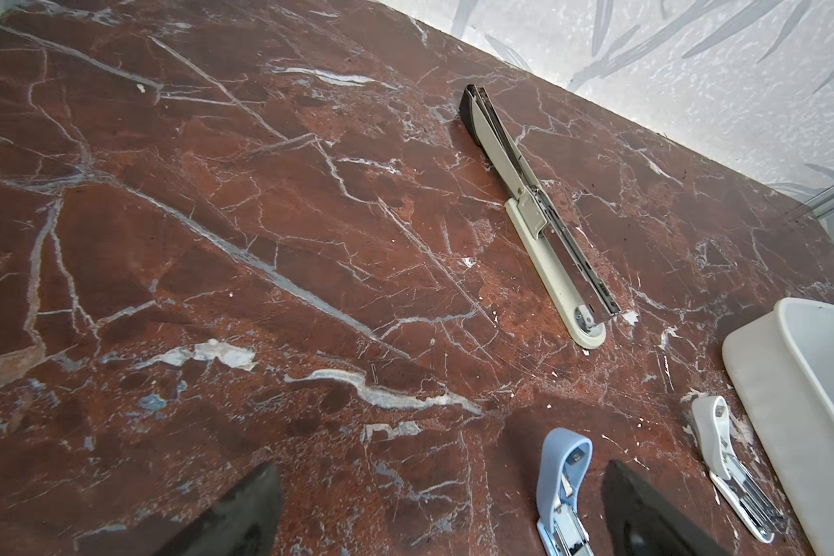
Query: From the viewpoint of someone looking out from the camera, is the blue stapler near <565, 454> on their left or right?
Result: right
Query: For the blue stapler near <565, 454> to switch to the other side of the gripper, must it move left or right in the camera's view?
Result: left
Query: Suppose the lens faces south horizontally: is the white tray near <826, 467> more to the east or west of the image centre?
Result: west
